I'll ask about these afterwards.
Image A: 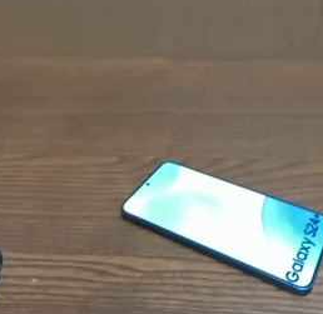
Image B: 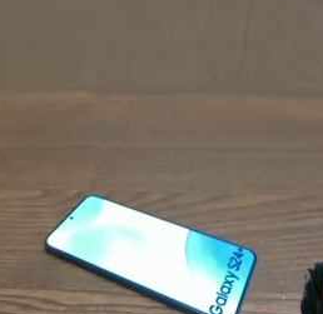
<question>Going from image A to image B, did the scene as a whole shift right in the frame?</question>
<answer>no</answer>
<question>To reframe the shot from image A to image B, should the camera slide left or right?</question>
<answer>right</answer>
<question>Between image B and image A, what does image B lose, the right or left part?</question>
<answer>left</answer>
